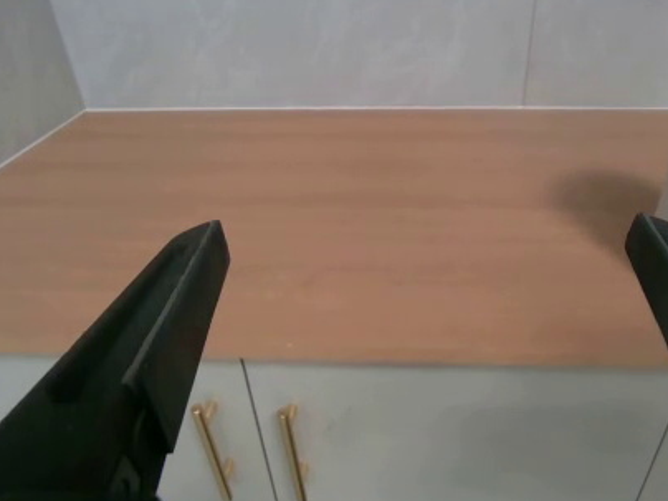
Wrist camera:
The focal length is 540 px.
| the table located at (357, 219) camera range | 0.63 m |
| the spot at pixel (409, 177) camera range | 0.71 m |
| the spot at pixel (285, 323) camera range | 0.48 m |
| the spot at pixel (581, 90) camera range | 0.89 m |
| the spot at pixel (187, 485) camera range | 0.59 m |
